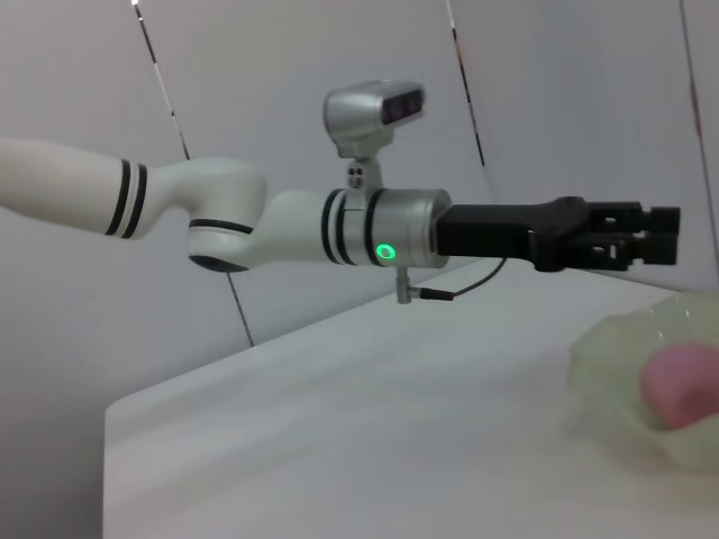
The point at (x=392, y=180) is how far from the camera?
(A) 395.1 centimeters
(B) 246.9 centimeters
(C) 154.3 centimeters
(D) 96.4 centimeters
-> D
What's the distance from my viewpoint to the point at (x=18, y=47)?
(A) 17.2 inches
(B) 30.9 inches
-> B
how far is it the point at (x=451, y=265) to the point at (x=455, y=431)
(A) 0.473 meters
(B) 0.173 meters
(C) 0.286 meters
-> A
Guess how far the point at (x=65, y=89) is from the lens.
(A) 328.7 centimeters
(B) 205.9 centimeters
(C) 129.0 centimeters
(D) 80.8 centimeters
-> D
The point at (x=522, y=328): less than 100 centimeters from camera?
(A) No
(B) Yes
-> B
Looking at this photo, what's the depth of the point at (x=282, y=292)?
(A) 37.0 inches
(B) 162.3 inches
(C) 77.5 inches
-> A
